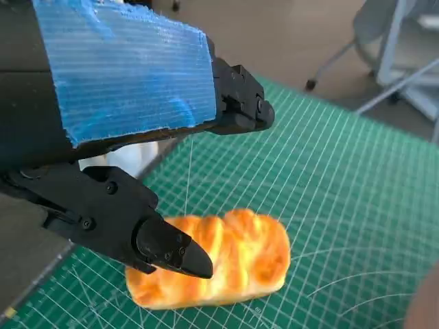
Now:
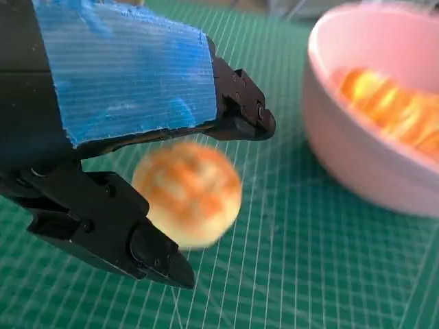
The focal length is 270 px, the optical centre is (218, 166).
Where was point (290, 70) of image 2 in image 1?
[402, 213]
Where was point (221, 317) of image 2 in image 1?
out of view
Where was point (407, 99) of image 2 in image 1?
out of view
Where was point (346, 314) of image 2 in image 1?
out of view
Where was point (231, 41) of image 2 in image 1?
[328, 150]
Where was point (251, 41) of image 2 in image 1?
[354, 154]
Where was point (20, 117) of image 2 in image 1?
on the gripper
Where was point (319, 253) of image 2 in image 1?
out of view
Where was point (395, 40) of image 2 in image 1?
out of view
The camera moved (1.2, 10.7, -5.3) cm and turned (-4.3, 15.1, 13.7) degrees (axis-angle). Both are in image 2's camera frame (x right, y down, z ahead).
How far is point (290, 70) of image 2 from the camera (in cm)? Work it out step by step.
In image 1: (402, 213)
Lens distortion: small
Without the rotation = (402, 213) rotated by (4.3, -15.1, -13.7) degrees = (314, 157)
Disparity in y = 157 - 70 = 87 px
Pixels from centre = 157 - 166 = -9 px
Depth = (focal length * move down - pixels from centre * move ahead) / disparity = (270 * 10.7 - (-9) * (-5.3)) / 87 = (2889 - 47.7) / 87 = 2841.3 / 87 = 32.7 cm
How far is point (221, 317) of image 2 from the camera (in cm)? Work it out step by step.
In image 1: out of view, so can't triangulate
Estimated depth ~ 16.5 cm
